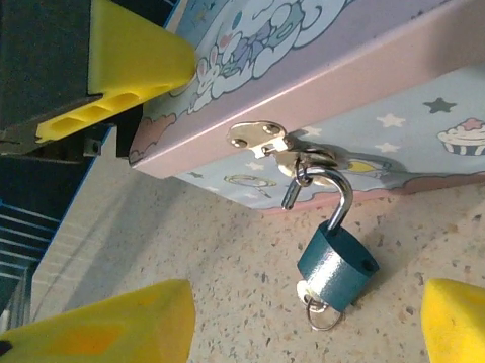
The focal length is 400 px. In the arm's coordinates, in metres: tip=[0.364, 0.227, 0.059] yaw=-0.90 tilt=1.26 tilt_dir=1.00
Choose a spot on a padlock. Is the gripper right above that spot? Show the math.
Padlock: at (336, 266)
Spot straight below the gripper: (423, 335)
Offset right in the image ≈ -0.017 m
Offset up in the image ≈ 0.021 m
Image right, in the arm's axes = (cos(yaw), sin(yaw)) = (cos(-0.90), sin(-0.90)) = (0.622, -0.783)
Image up, in the arm's axes = (-sin(yaw), cos(yaw)) = (0.783, 0.622)
Move = offset right × image right + offset up × image up = -0.017 × (0.622, -0.783) + 0.021 × (0.783, 0.622) = (0.006, 0.026) m
Goal = tip + move = (0.364, 0.227) + (0.006, 0.026) = (0.370, 0.253) m
Length of the move = √(0.006² + 0.026²) = 0.027 m
Lined up (within 0.02 m)? 0.027 ≥ 0.02, so no
